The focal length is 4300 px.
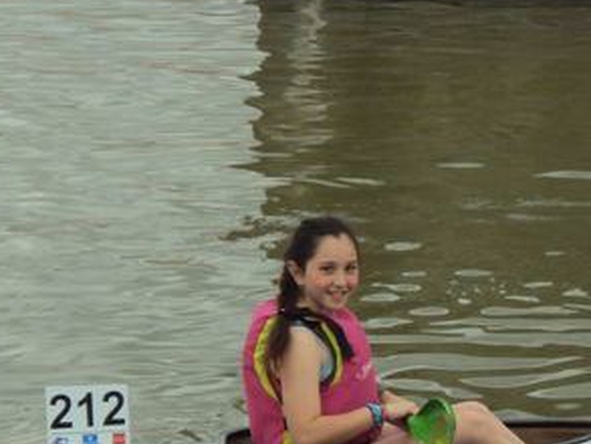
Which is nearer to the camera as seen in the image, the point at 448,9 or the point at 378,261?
the point at 378,261

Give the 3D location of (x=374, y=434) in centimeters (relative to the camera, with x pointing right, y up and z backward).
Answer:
(25, -67, -1343)

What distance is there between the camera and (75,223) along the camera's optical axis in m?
20.6

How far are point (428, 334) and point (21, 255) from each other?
292 centimetres

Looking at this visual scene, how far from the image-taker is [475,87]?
26.2 metres

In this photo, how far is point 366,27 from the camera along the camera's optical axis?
29.7 meters

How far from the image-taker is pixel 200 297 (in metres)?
18.3

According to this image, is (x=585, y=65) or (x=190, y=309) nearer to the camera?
(x=190, y=309)

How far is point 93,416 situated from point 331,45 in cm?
1530

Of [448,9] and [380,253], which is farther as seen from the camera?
[448,9]

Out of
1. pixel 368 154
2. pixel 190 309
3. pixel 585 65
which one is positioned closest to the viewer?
pixel 190 309

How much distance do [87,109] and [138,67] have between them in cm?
227

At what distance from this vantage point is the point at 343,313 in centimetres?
1323

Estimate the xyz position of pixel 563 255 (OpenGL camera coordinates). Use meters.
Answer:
(1.21, -0.15, -19.43)

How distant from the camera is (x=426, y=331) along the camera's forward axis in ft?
56.7

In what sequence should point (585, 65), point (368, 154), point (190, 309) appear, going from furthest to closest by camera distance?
1. point (585, 65)
2. point (368, 154)
3. point (190, 309)

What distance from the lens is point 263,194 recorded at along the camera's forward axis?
21626 mm

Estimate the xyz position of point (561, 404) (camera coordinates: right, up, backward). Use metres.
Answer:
(0.97, -0.67, -15.66)

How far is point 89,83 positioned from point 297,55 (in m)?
1.97

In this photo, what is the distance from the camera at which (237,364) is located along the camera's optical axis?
1666 centimetres

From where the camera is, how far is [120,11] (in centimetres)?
3134

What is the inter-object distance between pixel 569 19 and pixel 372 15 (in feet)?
4.70

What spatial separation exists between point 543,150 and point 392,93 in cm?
286
